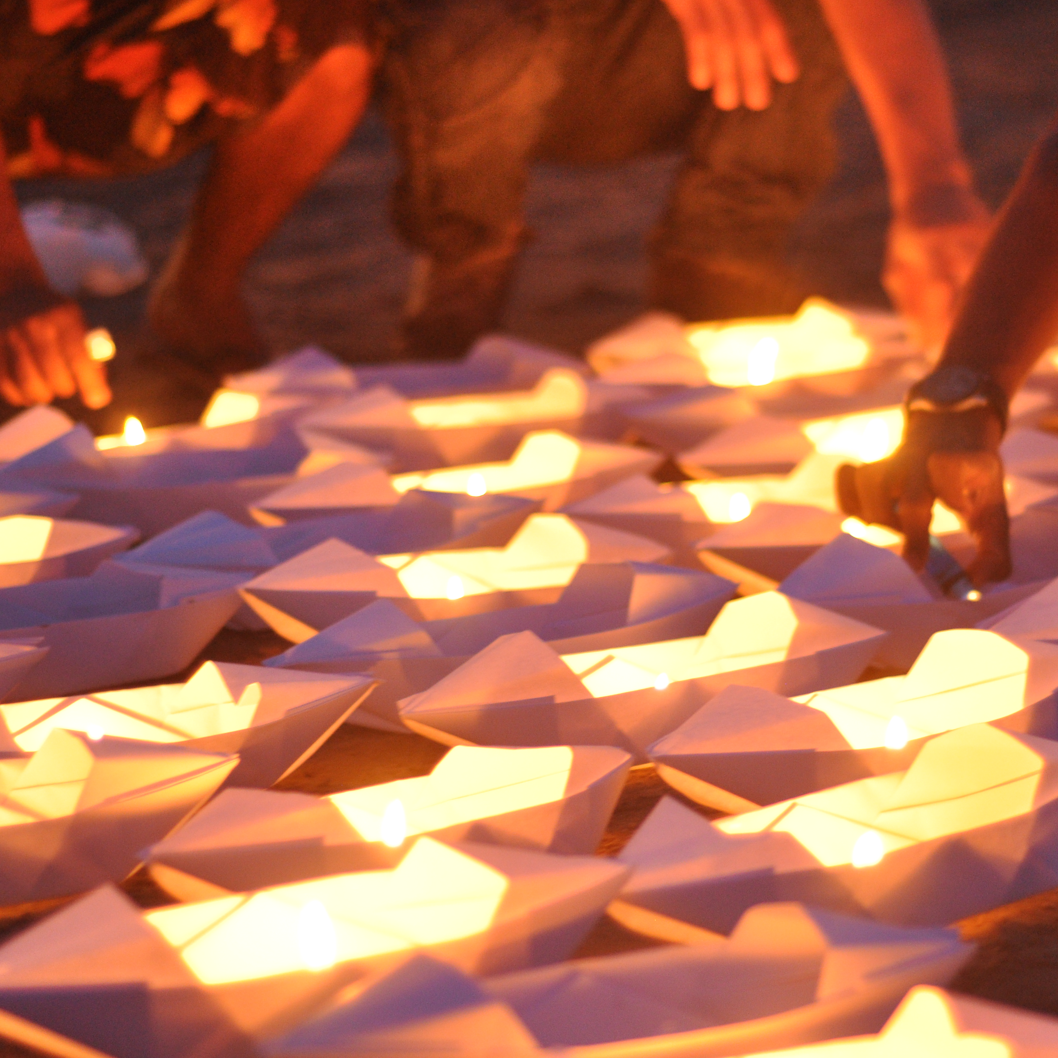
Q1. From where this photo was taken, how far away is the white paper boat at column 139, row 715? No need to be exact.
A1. 118 cm.

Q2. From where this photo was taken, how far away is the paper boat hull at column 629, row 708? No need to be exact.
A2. 120 cm.

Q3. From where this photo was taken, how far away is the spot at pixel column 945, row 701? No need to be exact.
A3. 118 cm.

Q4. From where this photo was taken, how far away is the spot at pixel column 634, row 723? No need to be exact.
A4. 120 cm.

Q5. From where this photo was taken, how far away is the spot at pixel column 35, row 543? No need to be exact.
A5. 138 cm.

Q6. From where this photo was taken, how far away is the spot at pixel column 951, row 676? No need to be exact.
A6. 120 cm.

